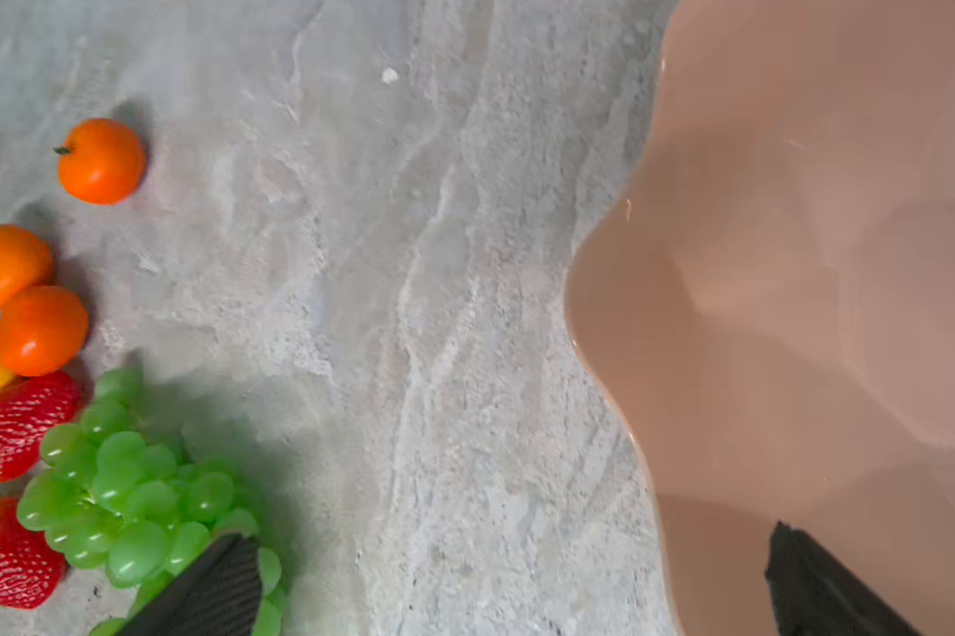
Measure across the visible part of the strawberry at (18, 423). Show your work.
Actual span: about 3.5 cm
Edges: (0, 393), (38, 455)
Span in pixels = sqrt((38 - 0)^2 + (455 - 393)^2) = 73 px
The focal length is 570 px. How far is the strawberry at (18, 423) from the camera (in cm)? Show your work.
Depth = focal length * actual span / span in pixels = 570 * 3.5 / 73 = 27.3 cm
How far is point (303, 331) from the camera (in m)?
0.273
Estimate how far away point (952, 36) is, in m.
0.218
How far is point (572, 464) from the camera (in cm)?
23.0
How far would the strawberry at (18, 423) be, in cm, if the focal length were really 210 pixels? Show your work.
Depth = focal length * actual span / span in pixels = 210 * 3.5 / 73 = 10.1 cm
